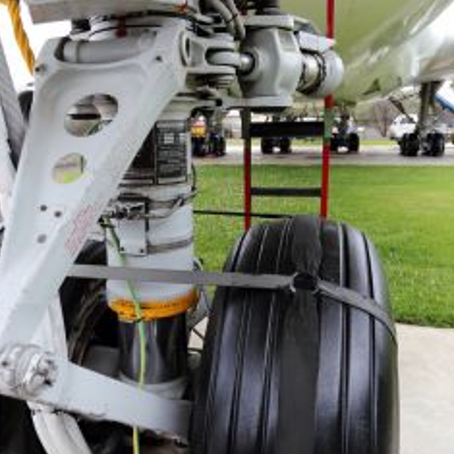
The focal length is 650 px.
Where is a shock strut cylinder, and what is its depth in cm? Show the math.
Location: (157, 248)
Edges: (149, 387), (176, 101)
Size in pixels = sqrt((176 - 149)**2 + (387 - 101)**2) = 287 px
Actual size ~ 83.9 cm
Distance = focal length * actual size / size in pixels = 650 * 83.9 / 287 = 190.0 cm
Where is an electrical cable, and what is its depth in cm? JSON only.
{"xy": [136, 431], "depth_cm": 190.3}
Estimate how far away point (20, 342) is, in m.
1.288
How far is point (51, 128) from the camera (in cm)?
152.6
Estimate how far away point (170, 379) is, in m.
2.033
